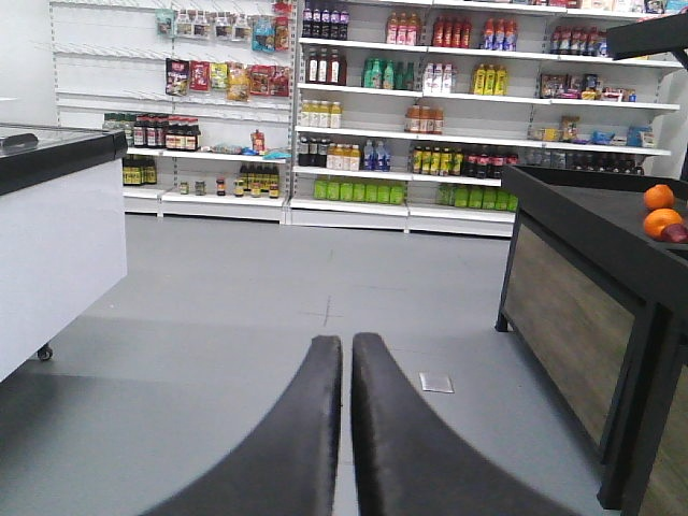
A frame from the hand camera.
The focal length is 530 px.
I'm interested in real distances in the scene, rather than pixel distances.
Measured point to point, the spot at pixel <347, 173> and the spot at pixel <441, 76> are 0.95 meters apart.
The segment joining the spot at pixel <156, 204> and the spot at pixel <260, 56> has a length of 1.35 meters.
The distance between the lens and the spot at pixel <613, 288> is 1.43 meters.
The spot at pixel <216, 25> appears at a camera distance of 3.92 meters.
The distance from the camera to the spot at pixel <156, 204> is 3.90 meters.
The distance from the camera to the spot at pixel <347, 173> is 3.91 meters.
